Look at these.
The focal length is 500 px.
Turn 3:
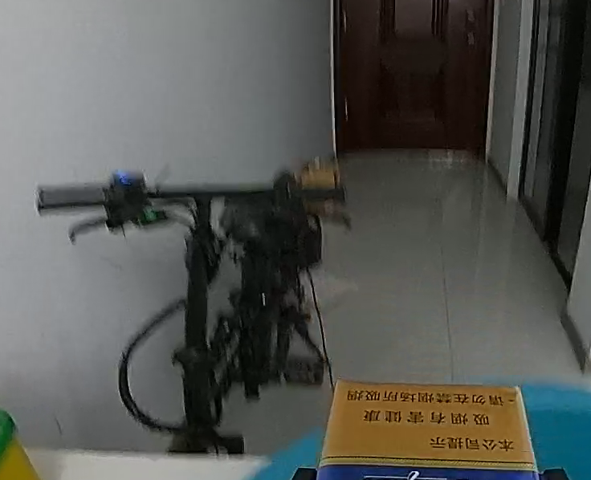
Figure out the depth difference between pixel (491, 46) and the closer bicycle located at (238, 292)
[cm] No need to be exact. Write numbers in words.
Two hundred twenty-seven centimetres
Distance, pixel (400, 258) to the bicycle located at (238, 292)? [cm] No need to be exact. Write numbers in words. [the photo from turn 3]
One hundred twenty-eight centimetres
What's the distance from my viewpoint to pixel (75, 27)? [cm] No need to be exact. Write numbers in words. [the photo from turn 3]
Eighty-nine centimetres
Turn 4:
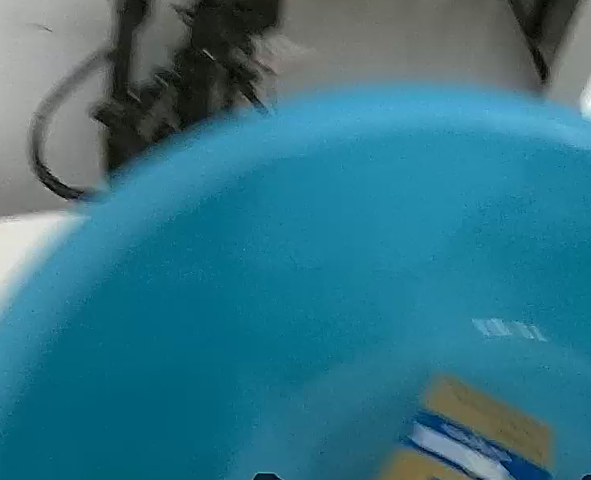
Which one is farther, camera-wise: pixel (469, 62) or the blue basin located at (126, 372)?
Pixel (469, 62)
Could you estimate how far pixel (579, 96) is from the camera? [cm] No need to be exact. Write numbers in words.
One hundred twenty-three centimetres
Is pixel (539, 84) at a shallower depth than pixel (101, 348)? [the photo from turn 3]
No
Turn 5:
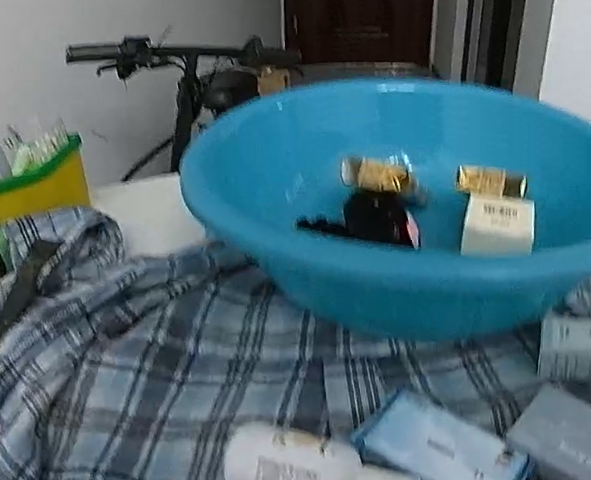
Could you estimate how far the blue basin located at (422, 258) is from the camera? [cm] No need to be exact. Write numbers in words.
Twenty-one centimetres
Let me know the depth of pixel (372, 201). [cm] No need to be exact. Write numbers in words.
Thirty-eight centimetres
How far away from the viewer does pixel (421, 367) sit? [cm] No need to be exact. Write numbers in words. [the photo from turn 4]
Nineteen centimetres
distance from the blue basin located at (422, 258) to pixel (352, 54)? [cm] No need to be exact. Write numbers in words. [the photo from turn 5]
Four hundred seventeen centimetres
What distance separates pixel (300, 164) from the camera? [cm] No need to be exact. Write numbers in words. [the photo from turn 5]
Forty-five centimetres
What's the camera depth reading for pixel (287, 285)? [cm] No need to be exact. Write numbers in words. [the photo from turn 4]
Seventeen centimetres
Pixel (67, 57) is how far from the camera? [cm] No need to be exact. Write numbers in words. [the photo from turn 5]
Seventy-six centimetres
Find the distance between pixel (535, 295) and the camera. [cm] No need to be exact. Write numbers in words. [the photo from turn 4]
Nineteen centimetres
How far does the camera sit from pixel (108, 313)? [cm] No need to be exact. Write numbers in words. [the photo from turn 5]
Thirty-three centimetres
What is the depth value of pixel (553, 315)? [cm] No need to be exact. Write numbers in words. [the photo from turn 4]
Nineteen centimetres
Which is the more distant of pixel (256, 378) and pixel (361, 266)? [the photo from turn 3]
Pixel (361, 266)
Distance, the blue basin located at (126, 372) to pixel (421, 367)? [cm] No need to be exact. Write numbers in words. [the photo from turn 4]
Twelve centimetres
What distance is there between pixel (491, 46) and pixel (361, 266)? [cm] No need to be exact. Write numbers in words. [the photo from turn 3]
Two hundred thirty-four centimetres
